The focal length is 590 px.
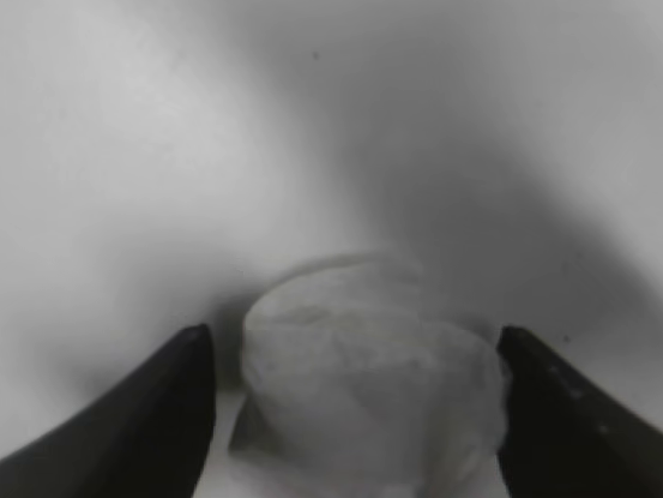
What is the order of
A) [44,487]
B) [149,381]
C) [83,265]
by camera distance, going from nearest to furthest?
[44,487] < [149,381] < [83,265]

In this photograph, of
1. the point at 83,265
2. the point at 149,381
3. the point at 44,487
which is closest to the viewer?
the point at 44,487

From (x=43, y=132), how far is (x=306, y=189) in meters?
0.05

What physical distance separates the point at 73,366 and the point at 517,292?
0.09 metres

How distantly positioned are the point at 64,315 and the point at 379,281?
6.3 centimetres

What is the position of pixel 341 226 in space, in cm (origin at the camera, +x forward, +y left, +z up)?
(11.6, -0.2, 0.5)

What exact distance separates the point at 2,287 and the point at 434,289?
0.279 ft

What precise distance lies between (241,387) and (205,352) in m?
0.02

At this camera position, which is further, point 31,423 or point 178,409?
point 31,423

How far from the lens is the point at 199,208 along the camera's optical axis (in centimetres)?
11.4

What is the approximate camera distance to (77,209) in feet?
0.37

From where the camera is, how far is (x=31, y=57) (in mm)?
104

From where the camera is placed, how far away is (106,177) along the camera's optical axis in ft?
0.36

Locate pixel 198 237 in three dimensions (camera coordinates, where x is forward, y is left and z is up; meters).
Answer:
(0.116, 0.026, 0.002)

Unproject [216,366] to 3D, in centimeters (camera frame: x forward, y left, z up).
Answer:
(12.5, 2.4, -2.4)

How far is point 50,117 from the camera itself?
0.11m

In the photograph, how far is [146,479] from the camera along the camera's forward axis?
0.09 metres

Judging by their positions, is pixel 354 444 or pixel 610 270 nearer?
pixel 354 444

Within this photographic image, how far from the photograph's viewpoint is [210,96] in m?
0.11

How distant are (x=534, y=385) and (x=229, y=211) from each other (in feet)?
0.21

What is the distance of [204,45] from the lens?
0.10m

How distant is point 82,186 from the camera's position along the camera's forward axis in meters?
0.11

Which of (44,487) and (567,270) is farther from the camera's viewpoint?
(567,270)
